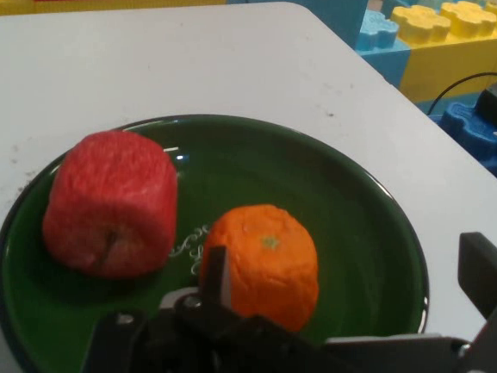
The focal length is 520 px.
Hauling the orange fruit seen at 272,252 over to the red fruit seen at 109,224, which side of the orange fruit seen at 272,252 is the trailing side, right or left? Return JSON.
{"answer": "right"}

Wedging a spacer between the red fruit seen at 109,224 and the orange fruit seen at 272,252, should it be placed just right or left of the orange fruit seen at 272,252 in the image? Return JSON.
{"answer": "left"}

